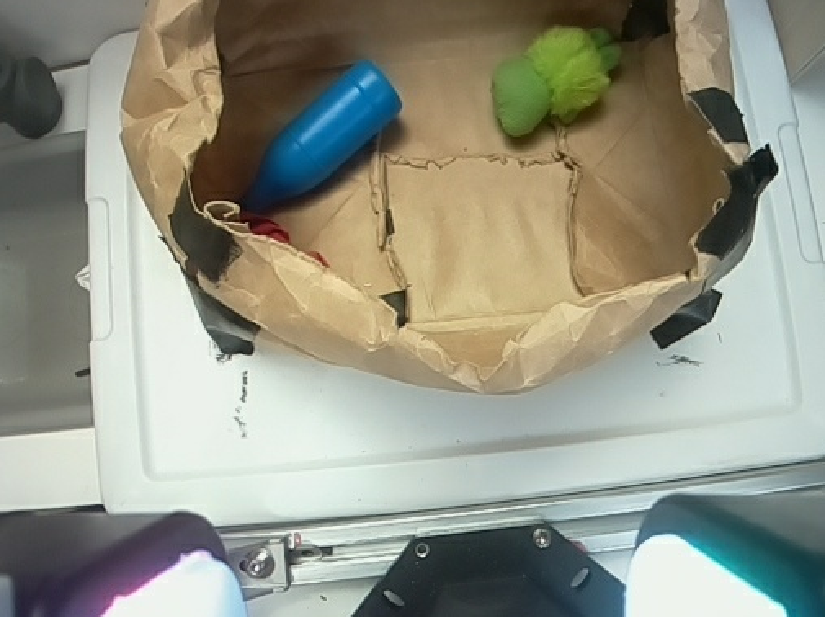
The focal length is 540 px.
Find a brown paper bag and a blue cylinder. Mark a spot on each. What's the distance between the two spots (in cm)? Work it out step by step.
Brown paper bag: pixel (476, 307), depth ≈ 28.6 cm
Blue cylinder: pixel (324, 126), depth ≈ 27.0 cm
Offset in the image plane ≈ 12.0 cm
Depth offset = 28.6 - 27.0 = 1.6 cm
Total distance = sqrt(offset in the image plane^2 + depth offset^2) = sqrt(12.0^2 + 1.6^2) = 12.1 cm
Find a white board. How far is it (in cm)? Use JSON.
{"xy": [459, 421], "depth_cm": 28.1}
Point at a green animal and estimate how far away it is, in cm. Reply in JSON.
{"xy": [552, 79], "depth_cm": 26.9}
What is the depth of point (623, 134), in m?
0.29
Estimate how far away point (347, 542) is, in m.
0.28
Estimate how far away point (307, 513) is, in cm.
27.8
